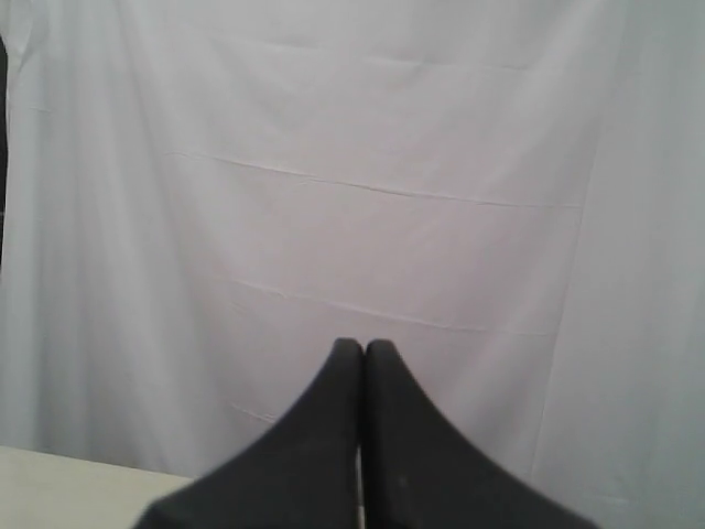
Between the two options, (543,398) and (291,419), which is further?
(543,398)

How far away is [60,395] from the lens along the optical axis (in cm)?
126.0

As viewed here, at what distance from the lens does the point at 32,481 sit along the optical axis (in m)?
0.775

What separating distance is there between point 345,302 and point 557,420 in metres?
0.466

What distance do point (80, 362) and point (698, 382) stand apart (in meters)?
1.258

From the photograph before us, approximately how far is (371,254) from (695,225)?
0.572 meters

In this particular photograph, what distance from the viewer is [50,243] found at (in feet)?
3.935

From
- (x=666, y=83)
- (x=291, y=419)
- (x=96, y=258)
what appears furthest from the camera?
(x=96, y=258)

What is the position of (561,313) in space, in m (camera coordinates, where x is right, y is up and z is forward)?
(0.393, -0.134, 1.023)

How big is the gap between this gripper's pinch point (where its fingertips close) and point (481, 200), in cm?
93.2

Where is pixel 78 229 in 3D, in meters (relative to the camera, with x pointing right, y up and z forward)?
(-0.588, 0.027, 1.180)

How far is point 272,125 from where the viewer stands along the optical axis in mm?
1053

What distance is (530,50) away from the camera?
0.945m

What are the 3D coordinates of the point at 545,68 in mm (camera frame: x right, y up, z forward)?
(336, 300, 947)

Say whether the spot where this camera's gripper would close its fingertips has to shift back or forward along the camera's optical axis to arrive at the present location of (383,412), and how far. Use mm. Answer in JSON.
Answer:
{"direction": "back", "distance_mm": 34}

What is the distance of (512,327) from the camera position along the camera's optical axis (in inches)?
41.13

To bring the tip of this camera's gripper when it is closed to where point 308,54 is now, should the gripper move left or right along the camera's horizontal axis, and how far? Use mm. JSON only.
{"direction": "left", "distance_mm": 80}

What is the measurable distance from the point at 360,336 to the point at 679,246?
602 mm

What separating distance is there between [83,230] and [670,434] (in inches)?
48.62

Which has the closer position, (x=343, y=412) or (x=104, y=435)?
(x=343, y=412)

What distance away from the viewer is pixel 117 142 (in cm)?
112.2

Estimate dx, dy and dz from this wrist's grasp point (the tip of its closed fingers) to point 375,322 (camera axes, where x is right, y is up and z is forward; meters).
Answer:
(0.046, -0.128, 0.971)

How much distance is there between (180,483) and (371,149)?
2.104ft

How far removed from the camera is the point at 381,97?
39.53 inches

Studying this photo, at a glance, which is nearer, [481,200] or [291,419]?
[291,419]

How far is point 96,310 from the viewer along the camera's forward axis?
1205 millimetres

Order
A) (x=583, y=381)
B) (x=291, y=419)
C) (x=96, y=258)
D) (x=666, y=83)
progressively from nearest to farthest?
1. (x=291, y=419)
2. (x=666, y=83)
3. (x=583, y=381)
4. (x=96, y=258)
